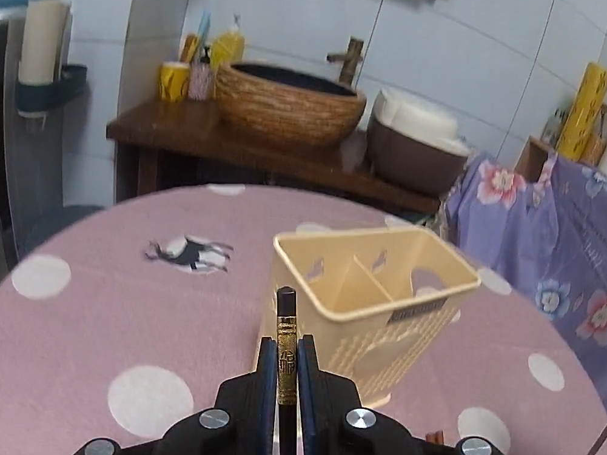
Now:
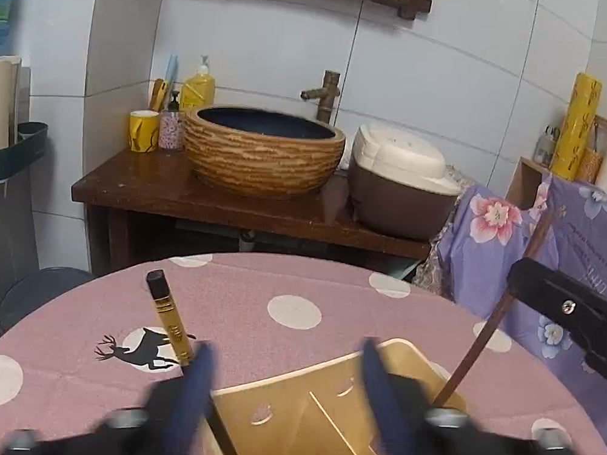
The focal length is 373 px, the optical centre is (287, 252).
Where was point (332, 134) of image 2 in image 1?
[354, 94]
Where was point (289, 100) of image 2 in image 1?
[314, 63]
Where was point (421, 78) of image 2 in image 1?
[440, 52]
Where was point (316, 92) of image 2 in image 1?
[340, 56]
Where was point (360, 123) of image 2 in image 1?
[380, 87]
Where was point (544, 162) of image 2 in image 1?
[551, 142]
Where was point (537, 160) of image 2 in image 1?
[545, 141]
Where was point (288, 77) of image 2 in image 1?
[314, 41]
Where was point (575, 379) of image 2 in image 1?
[568, 344]
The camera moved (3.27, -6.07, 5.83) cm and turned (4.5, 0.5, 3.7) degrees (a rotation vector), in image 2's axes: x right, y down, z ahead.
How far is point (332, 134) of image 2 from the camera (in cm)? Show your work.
Match in image 1: (354, 94)
Lens distortion: too large to triangulate
Estimated depth ≈ 88.2 cm
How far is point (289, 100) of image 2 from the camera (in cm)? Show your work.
Match in image 1: (314, 63)
Lens distortion: too large to triangulate
Estimated depth ≈ 105.7 cm
